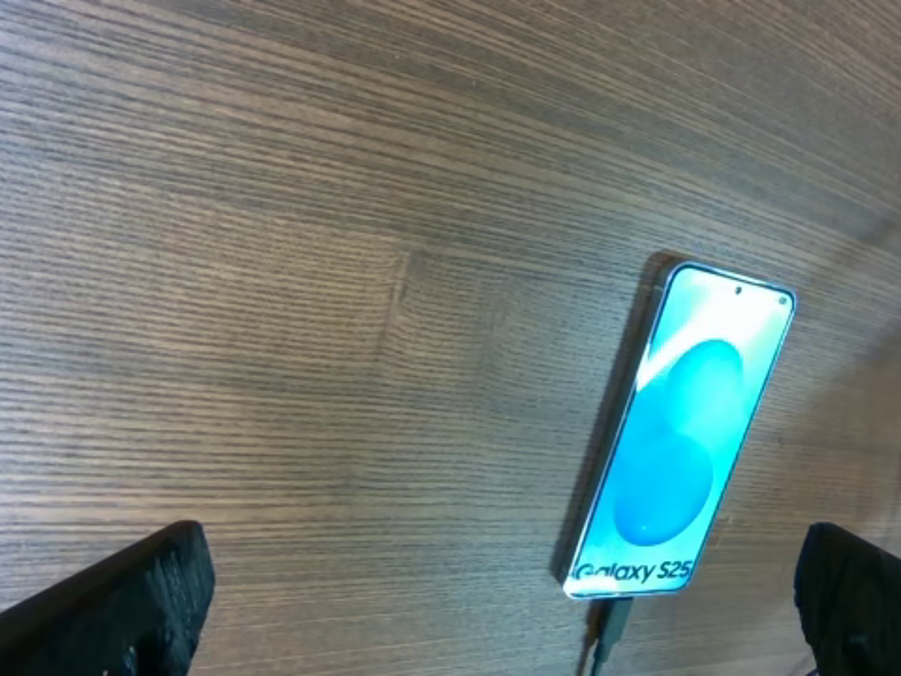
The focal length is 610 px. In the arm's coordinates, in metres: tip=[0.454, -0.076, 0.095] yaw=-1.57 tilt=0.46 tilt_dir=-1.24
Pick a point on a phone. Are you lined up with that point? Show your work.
Phone: pixel (721, 316)
Spot straight below the gripper: (361, 350)
Gap right in the image ≈ 0.135 m
Gap up in the image ≈ -0.001 m
Image right, in the arm's axes = (cos(yaw), sin(yaw)) = (cos(-1.57), sin(-1.57)) = (0.001, -1.000)
Image up, in the arm's axes = (-sin(yaw), cos(yaw)) = (1.000, 0.001)
Move = gap right · image right + gap up · image up = 0.135 · (0.001, -1.000) + (-0.001) · (1.000, 0.001) = (-0.001, -0.135) m
Target = tip + move = (0.454, -0.076) + (-0.001, -0.135) = (0.453, -0.211) m
Length of the move = √((-0.001)² + (-0.135)²) = 0.135 m
Lined up (within 0.02 m)? 0.135 ≥ 0.02, so no
